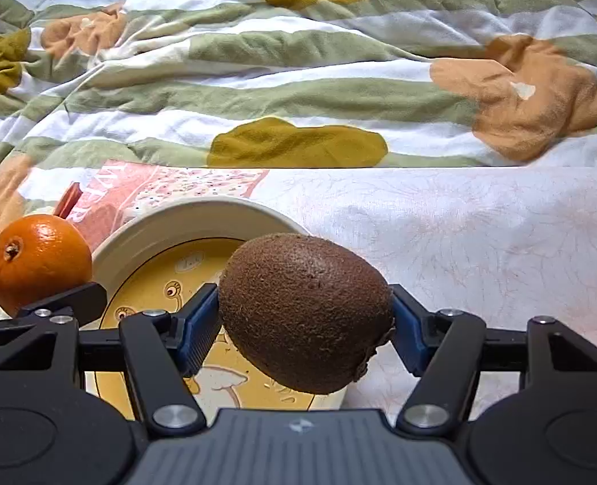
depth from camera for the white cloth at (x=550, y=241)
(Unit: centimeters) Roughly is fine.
26

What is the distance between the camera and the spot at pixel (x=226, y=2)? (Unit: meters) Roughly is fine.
0.76

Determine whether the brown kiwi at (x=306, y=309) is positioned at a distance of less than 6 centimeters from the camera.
No.

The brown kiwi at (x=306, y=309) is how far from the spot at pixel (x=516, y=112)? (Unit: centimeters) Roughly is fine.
54

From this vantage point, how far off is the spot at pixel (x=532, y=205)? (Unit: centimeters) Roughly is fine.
27

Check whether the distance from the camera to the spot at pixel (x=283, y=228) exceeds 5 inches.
Yes.

